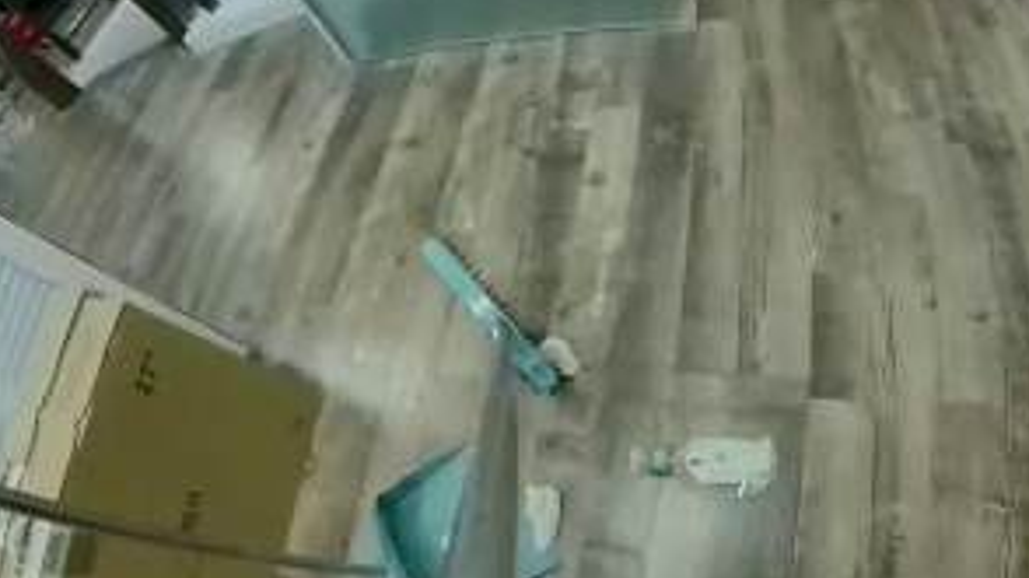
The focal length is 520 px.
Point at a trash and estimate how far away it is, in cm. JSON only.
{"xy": [736, 464], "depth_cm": 65.7}
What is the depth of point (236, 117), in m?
1.560
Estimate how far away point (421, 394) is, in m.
0.926
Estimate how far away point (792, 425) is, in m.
0.672
